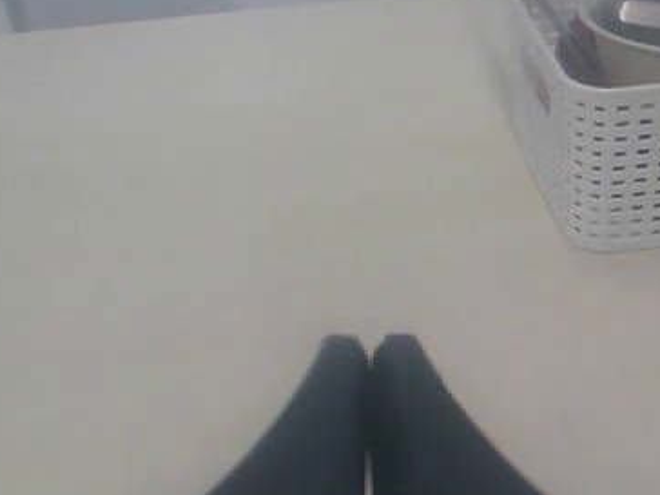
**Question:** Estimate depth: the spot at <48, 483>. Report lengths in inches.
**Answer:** 13.4 inches

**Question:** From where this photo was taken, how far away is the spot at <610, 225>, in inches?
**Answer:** 16.0 inches

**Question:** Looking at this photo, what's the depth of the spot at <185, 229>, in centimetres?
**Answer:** 45.8 centimetres

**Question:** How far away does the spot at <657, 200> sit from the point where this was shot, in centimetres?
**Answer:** 39.8 centimetres

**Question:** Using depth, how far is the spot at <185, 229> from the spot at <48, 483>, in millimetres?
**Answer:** 153 millimetres

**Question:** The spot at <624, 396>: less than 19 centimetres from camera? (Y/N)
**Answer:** N

